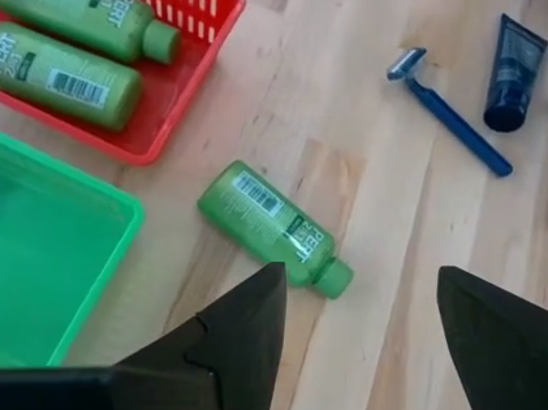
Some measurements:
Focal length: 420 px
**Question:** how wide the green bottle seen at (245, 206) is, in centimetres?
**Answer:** ~3.6 centimetres

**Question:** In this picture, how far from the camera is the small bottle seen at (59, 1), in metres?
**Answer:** ~0.229 metres

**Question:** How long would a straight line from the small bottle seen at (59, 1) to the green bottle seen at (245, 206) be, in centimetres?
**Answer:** ~15.1 centimetres

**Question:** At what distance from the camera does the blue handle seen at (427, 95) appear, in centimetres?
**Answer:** ~29.9 centimetres

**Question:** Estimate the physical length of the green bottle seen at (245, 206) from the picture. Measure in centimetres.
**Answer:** ~9.6 centimetres

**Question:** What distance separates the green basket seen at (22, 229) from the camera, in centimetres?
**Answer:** ~23.0 centimetres

